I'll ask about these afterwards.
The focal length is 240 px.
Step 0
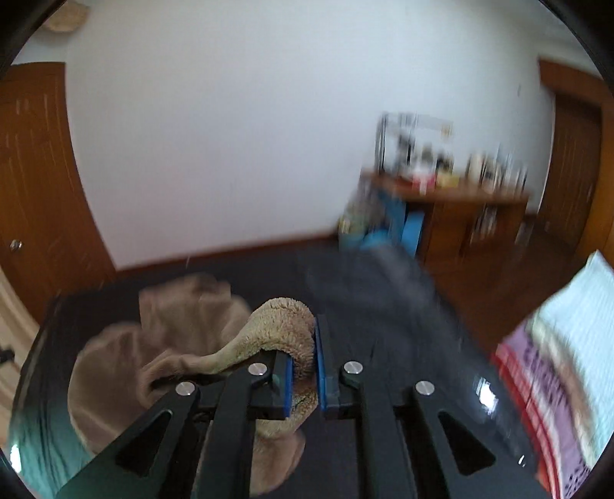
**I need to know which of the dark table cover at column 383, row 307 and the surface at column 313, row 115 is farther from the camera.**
the surface at column 313, row 115

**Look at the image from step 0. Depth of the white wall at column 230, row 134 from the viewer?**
3.8 ft

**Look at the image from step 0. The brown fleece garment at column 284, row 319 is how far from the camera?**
0.3 ft

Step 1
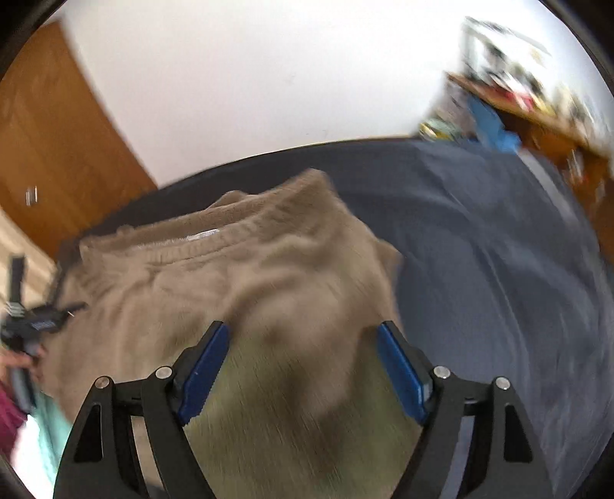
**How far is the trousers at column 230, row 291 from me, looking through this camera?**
0.5 ft

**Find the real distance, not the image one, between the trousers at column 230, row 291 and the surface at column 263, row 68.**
3.9 ft

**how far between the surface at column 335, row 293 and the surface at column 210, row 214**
0.5 ft

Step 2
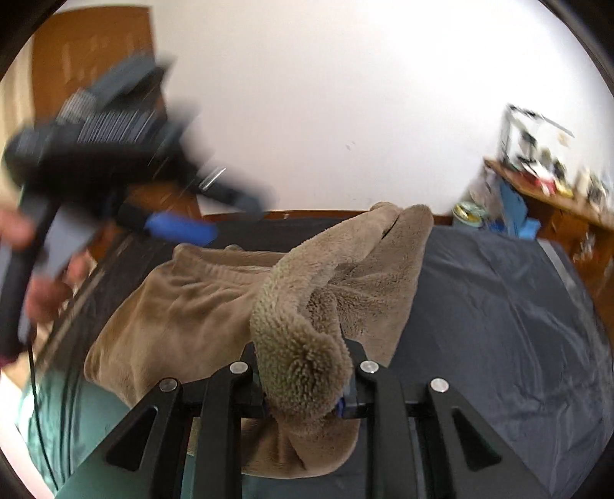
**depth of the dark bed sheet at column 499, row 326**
0.7 ft

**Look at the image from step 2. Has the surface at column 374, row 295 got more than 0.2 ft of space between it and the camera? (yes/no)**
yes

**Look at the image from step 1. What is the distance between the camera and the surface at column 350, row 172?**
0.7 ft

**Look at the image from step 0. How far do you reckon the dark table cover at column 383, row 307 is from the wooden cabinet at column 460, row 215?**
4.0 ft

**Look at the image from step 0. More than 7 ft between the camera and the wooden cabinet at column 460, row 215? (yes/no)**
no

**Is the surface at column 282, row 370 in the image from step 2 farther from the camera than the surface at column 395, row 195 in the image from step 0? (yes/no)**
no

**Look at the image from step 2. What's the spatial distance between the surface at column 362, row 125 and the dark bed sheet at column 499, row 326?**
4.0 ft

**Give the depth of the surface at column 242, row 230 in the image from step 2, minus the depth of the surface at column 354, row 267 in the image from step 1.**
0.9 ft

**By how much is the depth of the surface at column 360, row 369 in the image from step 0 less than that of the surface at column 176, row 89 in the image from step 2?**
2.9 ft

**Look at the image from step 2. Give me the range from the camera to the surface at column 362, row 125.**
3.6 ft

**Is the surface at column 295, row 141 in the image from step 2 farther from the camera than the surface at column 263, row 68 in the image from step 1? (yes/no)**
yes

